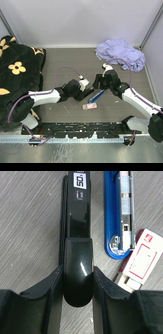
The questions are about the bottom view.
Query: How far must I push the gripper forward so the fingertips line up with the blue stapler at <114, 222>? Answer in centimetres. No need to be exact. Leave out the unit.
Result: 6
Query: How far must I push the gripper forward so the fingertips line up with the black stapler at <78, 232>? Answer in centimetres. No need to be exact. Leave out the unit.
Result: 2
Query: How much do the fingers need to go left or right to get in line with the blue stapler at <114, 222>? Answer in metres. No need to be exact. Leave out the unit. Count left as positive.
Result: -0.05
